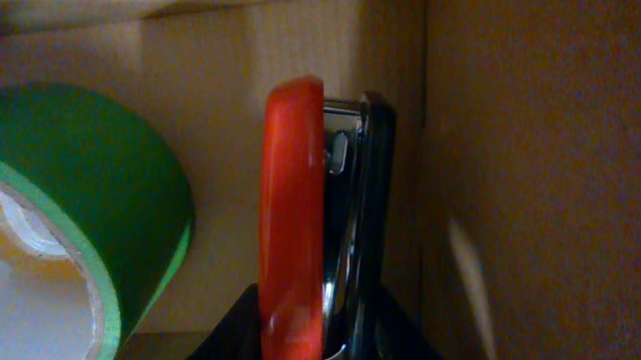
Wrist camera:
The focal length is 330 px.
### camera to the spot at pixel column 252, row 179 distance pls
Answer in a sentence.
Along the camera's viewing axis, the spot at pixel column 252, row 179 is 11.7 cm out.

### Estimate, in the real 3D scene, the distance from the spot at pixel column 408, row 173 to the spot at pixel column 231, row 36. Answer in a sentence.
The 3D distance between the spot at pixel column 408, row 173 and the spot at pixel column 231, row 36 comes to 7.3 cm.

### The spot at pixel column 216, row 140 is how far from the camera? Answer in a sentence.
The spot at pixel column 216, row 140 is at a depth of 11.3 cm.

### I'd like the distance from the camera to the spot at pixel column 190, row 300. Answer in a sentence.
Looking through the camera, the spot at pixel column 190, row 300 is about 13.8 cm away.

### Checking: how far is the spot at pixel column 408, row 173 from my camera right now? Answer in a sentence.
The range from the camera to the spot at pixel column 408, row 173 is 11.2 cm.

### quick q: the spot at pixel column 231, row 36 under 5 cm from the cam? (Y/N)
N

